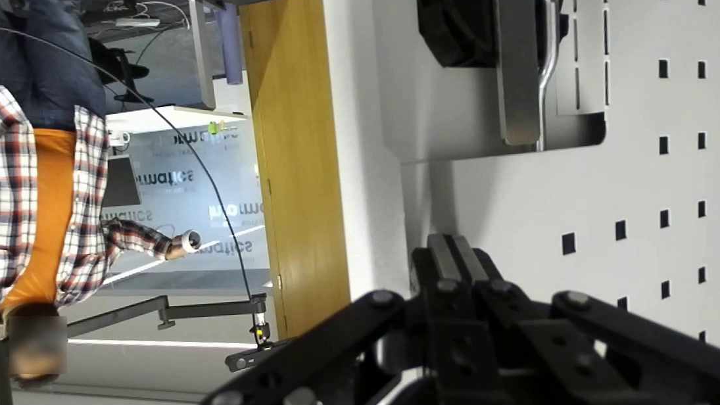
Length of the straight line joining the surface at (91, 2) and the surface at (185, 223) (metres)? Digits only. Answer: 1.74
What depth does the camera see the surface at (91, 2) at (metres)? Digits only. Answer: 2.74
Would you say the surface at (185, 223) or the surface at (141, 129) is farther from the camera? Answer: surface at (185, 223)
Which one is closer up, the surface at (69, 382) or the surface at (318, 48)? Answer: surface at (318, 48)
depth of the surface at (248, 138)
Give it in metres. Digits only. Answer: 3.46
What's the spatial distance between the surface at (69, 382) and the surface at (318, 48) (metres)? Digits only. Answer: 3.75
